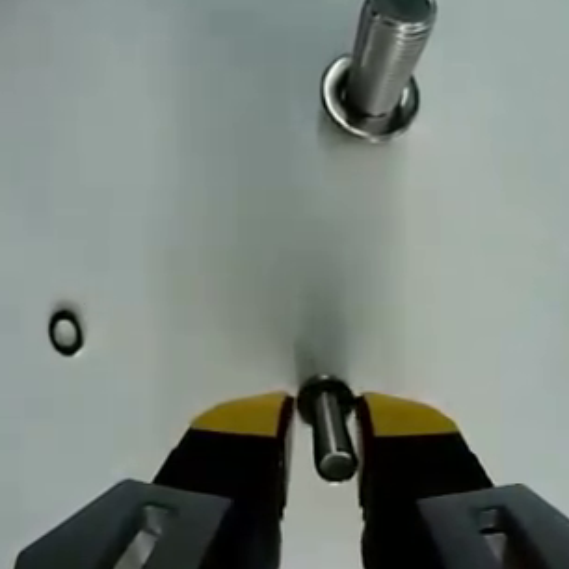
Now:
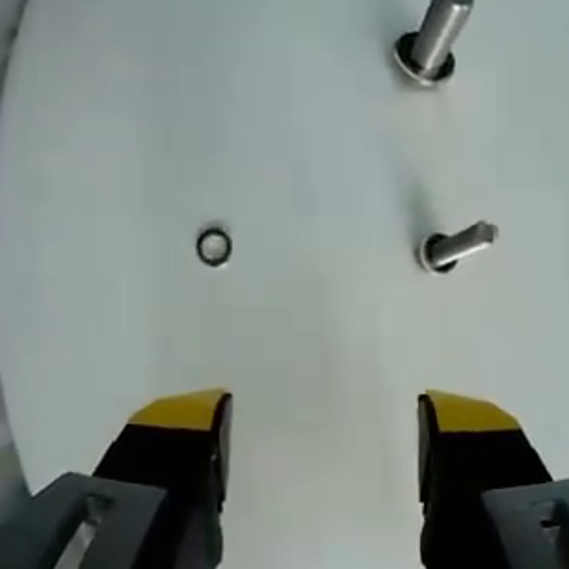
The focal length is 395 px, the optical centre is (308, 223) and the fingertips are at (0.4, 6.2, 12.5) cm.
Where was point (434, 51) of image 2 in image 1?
[379, 92]
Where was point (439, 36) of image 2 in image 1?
[384, 70]
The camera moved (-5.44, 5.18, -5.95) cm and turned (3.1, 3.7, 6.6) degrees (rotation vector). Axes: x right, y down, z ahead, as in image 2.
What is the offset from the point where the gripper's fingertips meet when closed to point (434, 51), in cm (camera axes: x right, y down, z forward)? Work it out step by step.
Same point in image 1: (379, 92)
Lens distortion: too large to triangulate
Depth by eye ≈ 18.3 cm
Right of the camera ≈ 6.5 cm
Down from the camera ≈ -8.9 cm
From the fingertips = (right, down, depth) − fingertips = (6.5, -8.9, 18.3) − (0.4, 6.2, 12.5) = (6.1, -15.1, 5.8) cm
Between the fingers? no
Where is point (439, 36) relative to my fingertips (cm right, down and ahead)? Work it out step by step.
Same point in image 1: (384, 70)
Lens distortion: too large to triangulate
Depth by eye ≈ 17.1 cm
Right of the camera ≈ 6.4 cm
Down from the camera ≈ -9.2 cm
From the fingertips = (right, down, depth) − fingertips = (6.4, -9.2, 17.1) − (0.4, 6.2, 12.5) = (6.0, -15.4, 4.6) cm
Between the fingers? no
